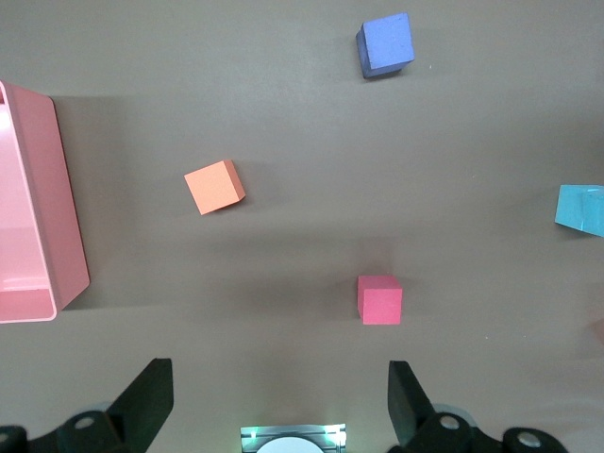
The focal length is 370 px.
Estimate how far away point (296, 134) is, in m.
0.552
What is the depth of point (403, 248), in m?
0.598
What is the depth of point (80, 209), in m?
0.573
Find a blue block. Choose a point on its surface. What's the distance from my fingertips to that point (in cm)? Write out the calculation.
Where the fingertips would meet: at (282, 368), depth ≈ 16.4 cm
Blue block: at (579, 211), depth ≈ 54.3 cm
Ahead = object depth − fingertip depth = 54.3 − 16.4 = 37.9 cm
Right of the fingertips ≈ 42.2 cm
Down from the fingertips ≈ -9.0 cm
Distance = √(ahead² + right² + down²) = √(37.9² + 42.2² + (-9.0)²) = 57.4 cm
